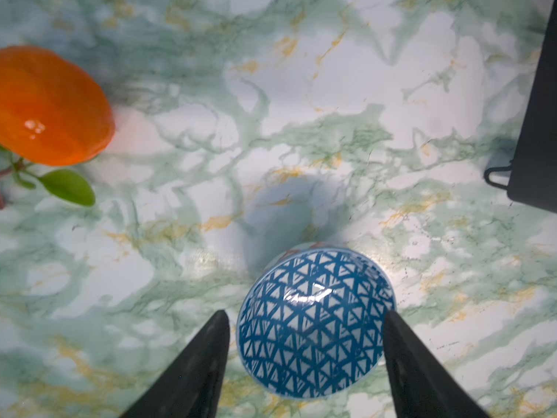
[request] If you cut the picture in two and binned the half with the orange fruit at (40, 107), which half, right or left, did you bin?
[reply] left
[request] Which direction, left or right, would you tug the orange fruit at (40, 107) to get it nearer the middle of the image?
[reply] right
